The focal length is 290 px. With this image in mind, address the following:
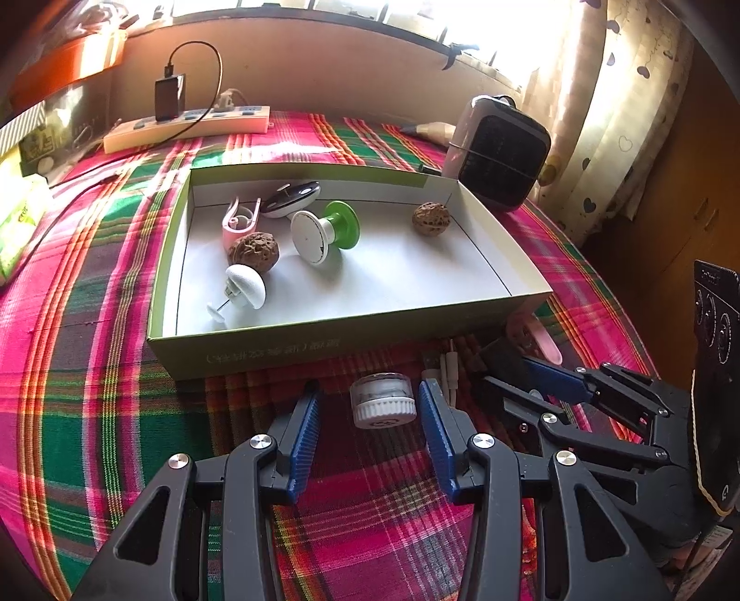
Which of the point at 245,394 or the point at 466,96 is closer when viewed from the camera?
the point at 245,394

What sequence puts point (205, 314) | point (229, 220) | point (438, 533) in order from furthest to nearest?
point (229, 220)
point (205, 314)
point (438, 533)

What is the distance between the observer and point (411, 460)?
11.9cm

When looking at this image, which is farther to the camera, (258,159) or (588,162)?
(588,162)

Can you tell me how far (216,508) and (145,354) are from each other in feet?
0.268

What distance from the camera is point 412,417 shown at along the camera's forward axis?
11.3 cm

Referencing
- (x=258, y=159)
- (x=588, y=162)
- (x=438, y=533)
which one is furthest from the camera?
(x=588, y=162)

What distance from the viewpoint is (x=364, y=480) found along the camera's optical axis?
0.355 ft

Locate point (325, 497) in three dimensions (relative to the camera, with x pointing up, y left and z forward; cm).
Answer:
(-7.6, 1.8, 9.9)

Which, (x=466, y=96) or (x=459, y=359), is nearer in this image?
(x=459, y=359)

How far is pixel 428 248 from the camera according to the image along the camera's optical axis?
0.722 feet

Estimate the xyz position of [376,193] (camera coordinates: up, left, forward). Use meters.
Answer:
(0.104, -0.006, 0.232)

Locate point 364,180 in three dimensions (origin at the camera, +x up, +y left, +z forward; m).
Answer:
(0.110, 0.005, 0.218)

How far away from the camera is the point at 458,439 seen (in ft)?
0.260

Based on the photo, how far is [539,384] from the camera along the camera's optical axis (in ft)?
0.471

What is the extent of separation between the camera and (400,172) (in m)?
0.222

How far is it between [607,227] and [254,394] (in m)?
1.121

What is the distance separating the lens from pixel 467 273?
0.213 meters

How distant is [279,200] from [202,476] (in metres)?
0.174

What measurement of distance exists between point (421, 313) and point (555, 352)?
0.103m

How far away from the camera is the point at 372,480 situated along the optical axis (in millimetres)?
109

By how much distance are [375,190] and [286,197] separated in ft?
0.274

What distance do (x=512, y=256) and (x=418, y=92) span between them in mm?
495
